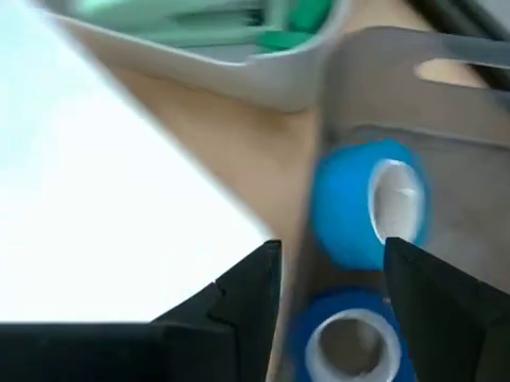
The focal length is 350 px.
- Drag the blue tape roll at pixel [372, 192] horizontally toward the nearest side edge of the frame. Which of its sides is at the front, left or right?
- Right.
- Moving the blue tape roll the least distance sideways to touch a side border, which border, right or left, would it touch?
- Right.
